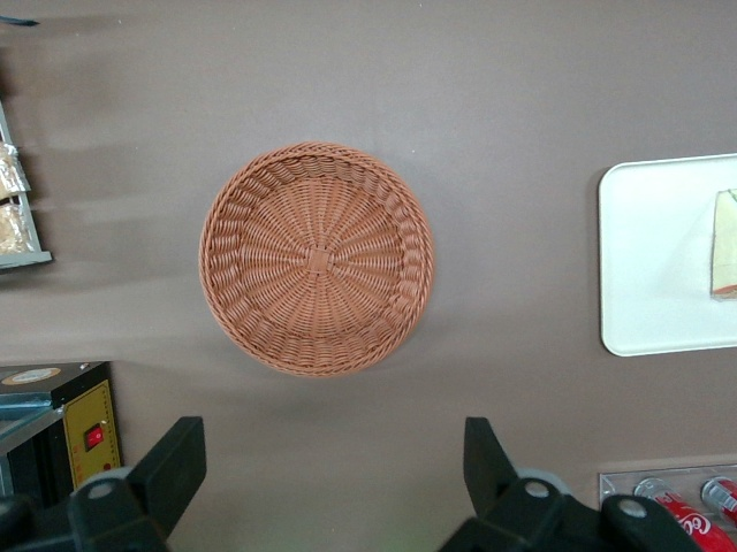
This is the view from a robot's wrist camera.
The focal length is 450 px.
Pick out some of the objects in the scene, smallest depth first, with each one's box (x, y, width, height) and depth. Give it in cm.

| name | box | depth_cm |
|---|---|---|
| red soda can | [635, 477, 102, 75] | 53.3 |
| plastic wrapped food package | [0, 204, 33, 50] | 57.2 |
| gray rack | [0, 102, 52, 168] | 58.3 |
| round wicker basket | [199, 143, 234, 234] | 60.1 |
| white rectangular tray | [599, 154, 138, 202] | 60.2 |

